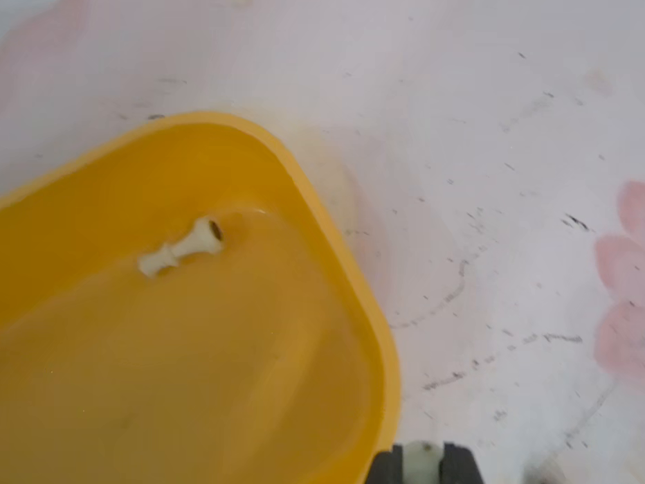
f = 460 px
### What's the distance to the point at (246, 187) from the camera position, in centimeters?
About 24.4 centimeters.

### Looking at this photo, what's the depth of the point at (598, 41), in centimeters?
About 25.7 centimeters.

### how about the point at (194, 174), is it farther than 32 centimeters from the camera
No.

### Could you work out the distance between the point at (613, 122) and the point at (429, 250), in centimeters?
About 13.2 centimeters.

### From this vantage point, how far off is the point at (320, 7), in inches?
About 11.8 inches.

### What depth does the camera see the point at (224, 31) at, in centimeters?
About 30.6 centimeters.

